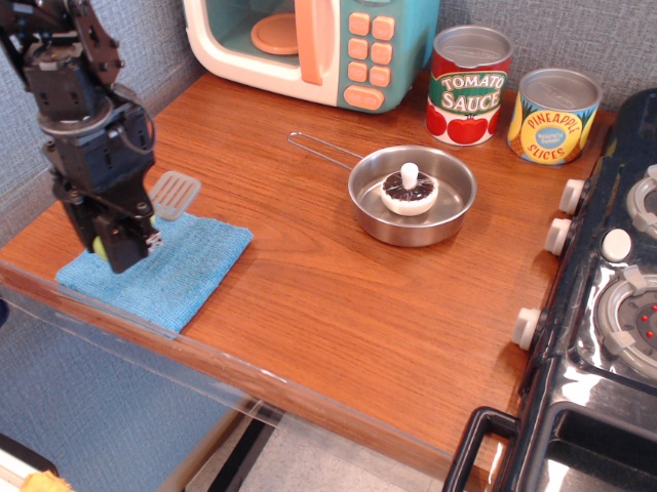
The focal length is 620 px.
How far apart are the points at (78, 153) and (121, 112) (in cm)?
3.3
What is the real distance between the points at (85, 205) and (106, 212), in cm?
3.6
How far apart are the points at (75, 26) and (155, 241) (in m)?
0.126
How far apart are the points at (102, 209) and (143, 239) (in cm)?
4.0
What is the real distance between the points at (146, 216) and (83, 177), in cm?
4.3
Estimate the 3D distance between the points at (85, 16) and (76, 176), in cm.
9.8
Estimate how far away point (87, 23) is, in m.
0.308
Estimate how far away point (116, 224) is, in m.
0.370
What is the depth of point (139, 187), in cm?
36.8
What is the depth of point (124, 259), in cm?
39.3
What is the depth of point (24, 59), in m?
0.316
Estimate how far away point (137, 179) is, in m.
0.373
